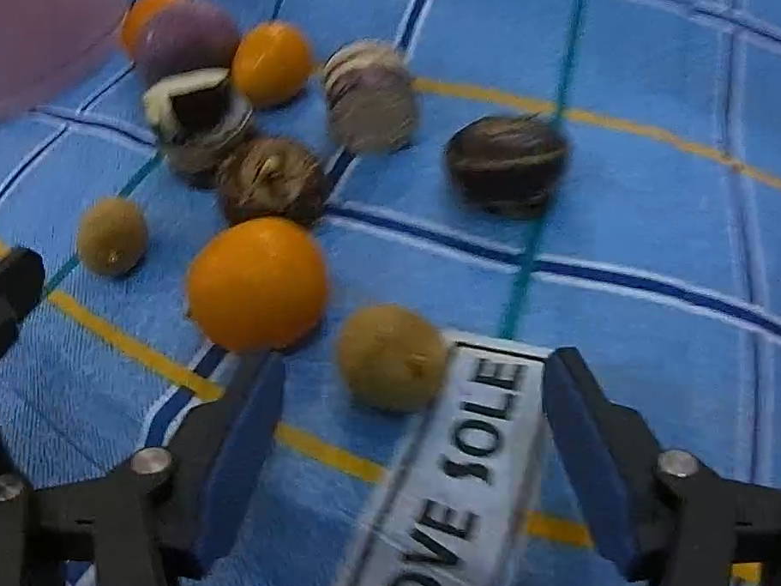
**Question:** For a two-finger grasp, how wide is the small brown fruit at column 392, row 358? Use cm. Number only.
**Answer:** 2.8

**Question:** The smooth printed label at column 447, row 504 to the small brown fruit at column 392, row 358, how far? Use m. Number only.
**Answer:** 0.039

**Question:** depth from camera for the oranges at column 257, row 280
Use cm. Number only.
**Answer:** 13.3

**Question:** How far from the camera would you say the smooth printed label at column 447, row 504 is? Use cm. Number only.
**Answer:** 11.4

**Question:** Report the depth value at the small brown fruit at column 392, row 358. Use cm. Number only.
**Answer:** 12.4

